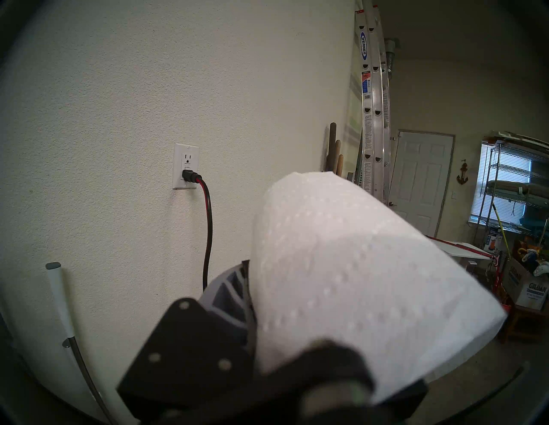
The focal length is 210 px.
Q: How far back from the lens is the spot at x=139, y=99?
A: 39.7 centimetres
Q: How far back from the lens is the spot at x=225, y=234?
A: 68.7 centimetres
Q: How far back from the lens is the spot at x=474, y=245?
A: 267.9 centimetres
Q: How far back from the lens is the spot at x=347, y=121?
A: 141.3 centimetres
